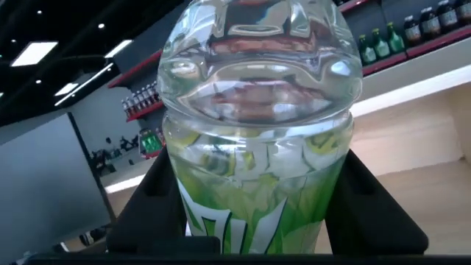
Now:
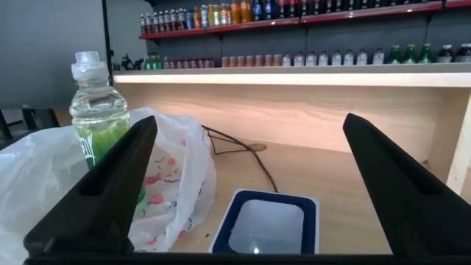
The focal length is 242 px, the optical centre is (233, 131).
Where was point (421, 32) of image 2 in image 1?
[378, 16]
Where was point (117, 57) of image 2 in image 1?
[115, 141]
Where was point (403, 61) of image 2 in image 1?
[375, 46]
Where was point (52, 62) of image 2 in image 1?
[46, 195]
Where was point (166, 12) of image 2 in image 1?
[143, 89]
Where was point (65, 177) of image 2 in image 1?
out of view
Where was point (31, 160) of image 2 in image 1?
out of view
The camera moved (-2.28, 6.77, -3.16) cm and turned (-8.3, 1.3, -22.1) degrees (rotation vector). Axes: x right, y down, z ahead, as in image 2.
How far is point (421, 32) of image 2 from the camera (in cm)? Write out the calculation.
Match in image 1: (378, 16)
Lens distortion: small
Without the rotation = (378, 16) rotated by (8.3, -1.3, 22.1) degrees = (421, 40)
Shift in y = 40 − 32 = 8 px, too small to triangulate
Depth ≈ 162.9 cm
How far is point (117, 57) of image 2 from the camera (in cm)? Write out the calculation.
Match in image 1: (115, 141)
Lens distortion: small
Without the rotation = (115, 141) rotated by (8.3, -1.3, 22.1) degrees = (118, 59)
Shift in y = 59 − 57 = 2 px, too small to triangulate
Depth ≈ 362.1 cm
